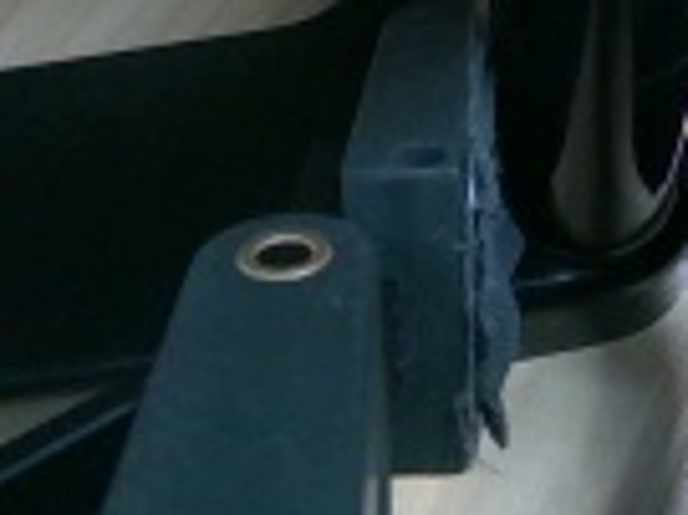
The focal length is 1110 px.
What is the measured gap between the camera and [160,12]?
0.146 m

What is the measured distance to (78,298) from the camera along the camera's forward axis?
0.109 meters

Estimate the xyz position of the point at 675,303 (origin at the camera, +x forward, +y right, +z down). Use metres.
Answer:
(0.112, 0.034, 0.005)

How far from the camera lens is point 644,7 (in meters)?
0.079

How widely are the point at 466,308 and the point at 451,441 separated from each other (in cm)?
1.1

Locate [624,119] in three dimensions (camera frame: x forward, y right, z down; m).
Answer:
(0.088, 0.023, -0.011)

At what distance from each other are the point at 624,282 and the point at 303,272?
3.9 centimetres

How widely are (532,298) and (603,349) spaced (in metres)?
0.016

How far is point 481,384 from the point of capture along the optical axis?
0.086 meters

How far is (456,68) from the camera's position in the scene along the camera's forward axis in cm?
9.0

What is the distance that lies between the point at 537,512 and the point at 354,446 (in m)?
0.058

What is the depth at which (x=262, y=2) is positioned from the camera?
0.473 ft

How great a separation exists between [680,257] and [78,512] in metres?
0.059

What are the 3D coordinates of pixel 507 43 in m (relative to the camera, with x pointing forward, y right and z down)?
(0.090, 0.014, -0.018)

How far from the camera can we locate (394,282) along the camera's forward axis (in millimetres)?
80

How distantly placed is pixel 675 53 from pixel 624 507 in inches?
1.93

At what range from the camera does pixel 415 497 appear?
0.115 metres

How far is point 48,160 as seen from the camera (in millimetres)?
130
